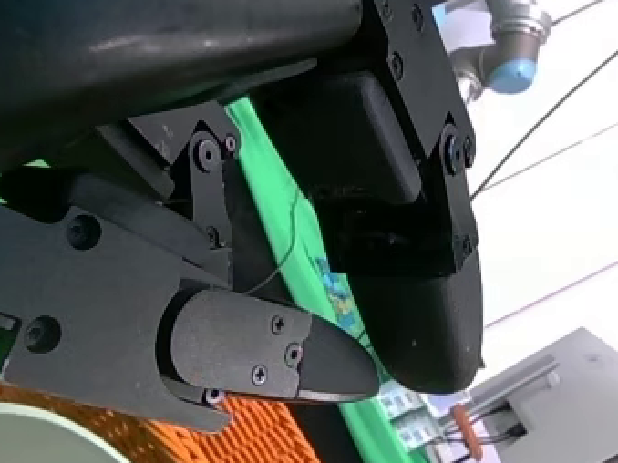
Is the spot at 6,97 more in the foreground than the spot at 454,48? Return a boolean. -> True
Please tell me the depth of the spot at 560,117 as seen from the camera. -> 1.81 metres
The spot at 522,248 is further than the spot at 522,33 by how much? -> 0.38 metres
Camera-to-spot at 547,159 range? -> 1.84 metres
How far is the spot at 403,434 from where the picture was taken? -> 1.02 metres
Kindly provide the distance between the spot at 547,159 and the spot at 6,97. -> 1.90 metres
